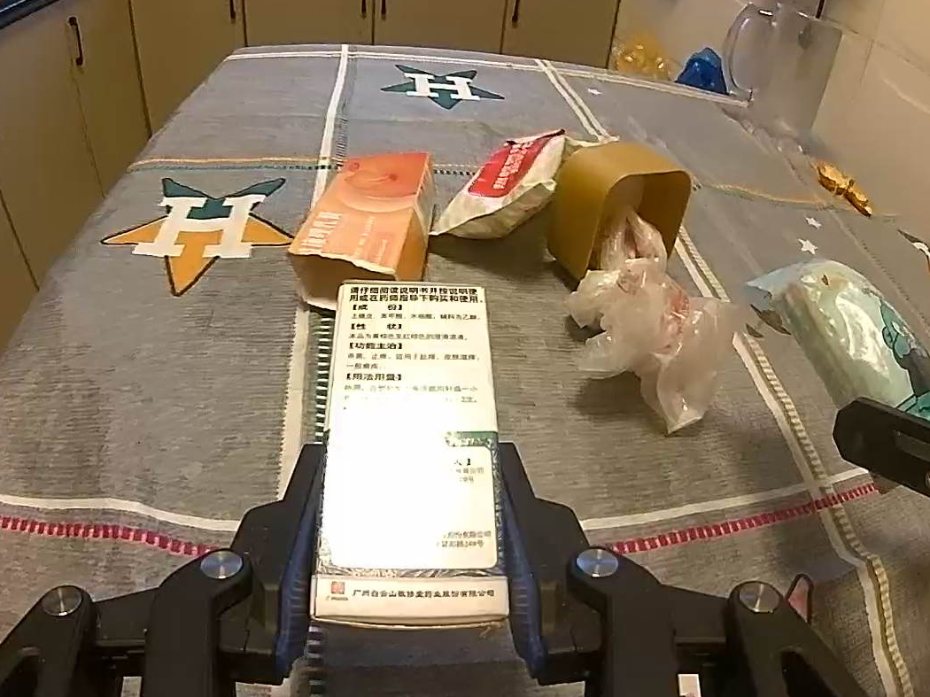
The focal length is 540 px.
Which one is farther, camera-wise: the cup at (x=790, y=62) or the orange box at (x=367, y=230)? The cup.
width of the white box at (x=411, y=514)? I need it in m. 0.032 m.
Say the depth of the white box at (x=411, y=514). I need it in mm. 93 mm.
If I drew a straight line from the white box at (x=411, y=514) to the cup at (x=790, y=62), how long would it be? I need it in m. 0.585 m.
